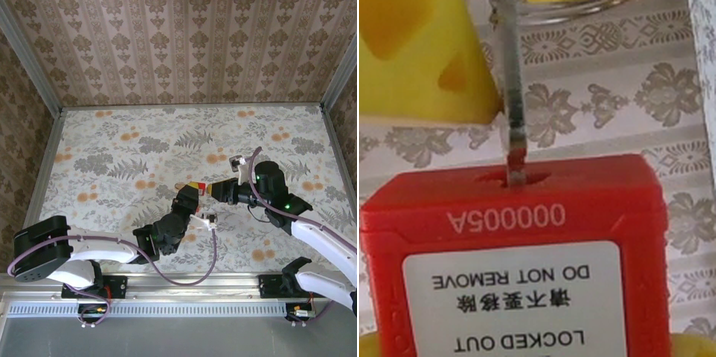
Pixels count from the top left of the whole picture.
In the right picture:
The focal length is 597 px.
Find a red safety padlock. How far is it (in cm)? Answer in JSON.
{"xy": [513, 333], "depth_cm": 7.4}
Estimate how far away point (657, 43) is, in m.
0.635
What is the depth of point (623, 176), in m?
0.076
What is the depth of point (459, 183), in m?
0.081
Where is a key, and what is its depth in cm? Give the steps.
Position in the image: (512, 95)
Edges: (361, 223), (666, 222)
Apparent size = sqrt((666 - 361)^2 + (223 - 222)^2) = 305 px
Physical size ≈ 3.7 cm
Depth = focal length * physical size / apparent size = 597 * 3.7 / 305 = 7.2 cm
